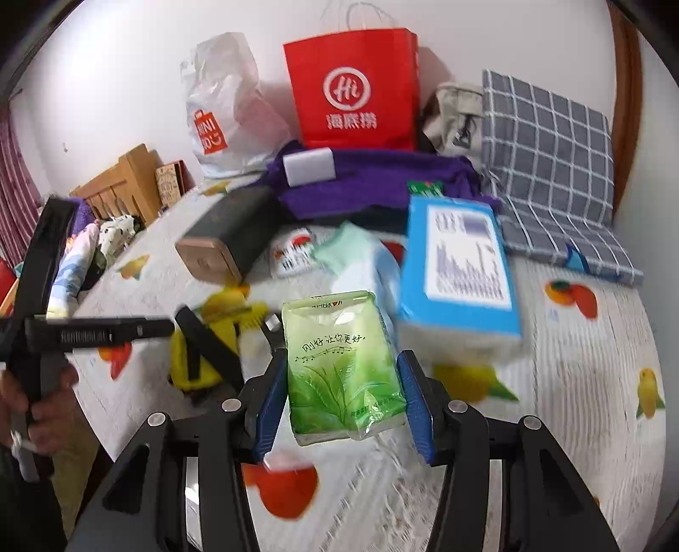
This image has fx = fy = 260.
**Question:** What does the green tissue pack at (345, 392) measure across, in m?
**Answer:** 0.045 m

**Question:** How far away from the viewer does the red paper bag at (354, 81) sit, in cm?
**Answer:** 35.0 cm

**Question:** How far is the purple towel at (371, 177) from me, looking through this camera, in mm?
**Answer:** 413 mm

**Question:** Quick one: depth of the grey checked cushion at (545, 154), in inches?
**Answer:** 10.7 in

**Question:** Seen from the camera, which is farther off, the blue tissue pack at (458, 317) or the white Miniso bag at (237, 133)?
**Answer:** The white Miniso bag

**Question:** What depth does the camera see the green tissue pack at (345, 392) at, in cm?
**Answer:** 9.8 cm

